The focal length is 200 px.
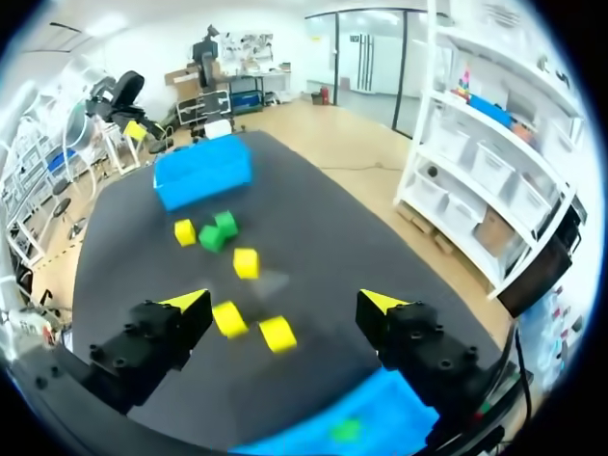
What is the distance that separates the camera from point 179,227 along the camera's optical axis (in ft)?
1.053

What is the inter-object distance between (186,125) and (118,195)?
2.869 metres

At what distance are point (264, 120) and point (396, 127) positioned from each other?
2.128m

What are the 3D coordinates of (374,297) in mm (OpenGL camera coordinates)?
(35, -34, -93)

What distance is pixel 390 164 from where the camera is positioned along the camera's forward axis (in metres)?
1.948

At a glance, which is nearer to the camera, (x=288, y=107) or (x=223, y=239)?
(x=223, y=239)

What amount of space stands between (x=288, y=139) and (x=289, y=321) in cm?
235.8

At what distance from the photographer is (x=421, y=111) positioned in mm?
995

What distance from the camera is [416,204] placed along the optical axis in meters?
1.330

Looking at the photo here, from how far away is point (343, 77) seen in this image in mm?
3020

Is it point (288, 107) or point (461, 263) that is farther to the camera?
point (288, 107)

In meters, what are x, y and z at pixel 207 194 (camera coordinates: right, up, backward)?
(-0.216, 0.076, -0.419)

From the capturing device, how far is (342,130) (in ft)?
8.267

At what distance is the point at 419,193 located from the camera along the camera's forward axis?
1.308 m

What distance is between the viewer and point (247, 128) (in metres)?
2.581

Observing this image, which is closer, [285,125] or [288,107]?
[285,125]

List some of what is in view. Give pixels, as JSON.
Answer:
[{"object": "green cube", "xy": [346, 428]}]

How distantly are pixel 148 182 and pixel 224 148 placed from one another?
262 mm
